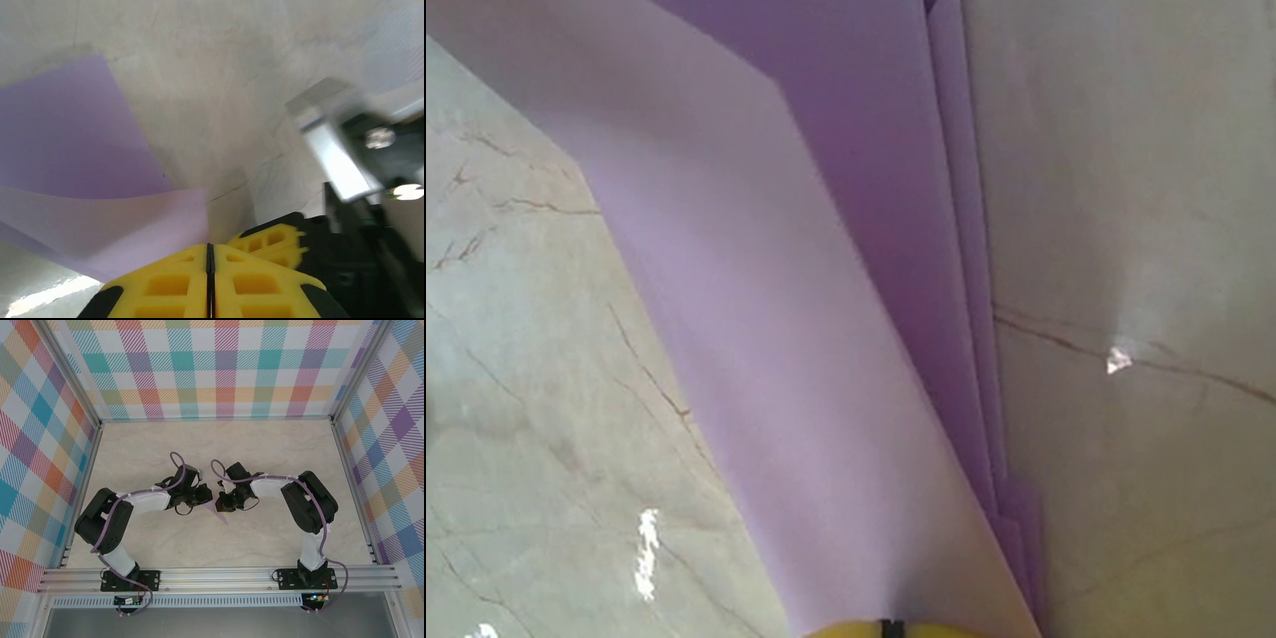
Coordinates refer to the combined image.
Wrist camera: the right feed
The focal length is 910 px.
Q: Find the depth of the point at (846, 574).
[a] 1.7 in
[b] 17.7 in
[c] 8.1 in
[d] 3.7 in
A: [d] 3.7 in
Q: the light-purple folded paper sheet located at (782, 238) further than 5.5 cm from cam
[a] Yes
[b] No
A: [a] Yes
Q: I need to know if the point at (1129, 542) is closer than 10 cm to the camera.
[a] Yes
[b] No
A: [a] Yes
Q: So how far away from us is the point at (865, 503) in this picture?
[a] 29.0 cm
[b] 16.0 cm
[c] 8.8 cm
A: [c] 8.8 cm
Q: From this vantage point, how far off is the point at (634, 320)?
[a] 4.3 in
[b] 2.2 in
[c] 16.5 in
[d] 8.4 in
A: [a] 4.3 in
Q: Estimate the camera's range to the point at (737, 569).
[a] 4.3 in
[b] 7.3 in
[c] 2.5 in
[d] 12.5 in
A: [a] 4.3 in
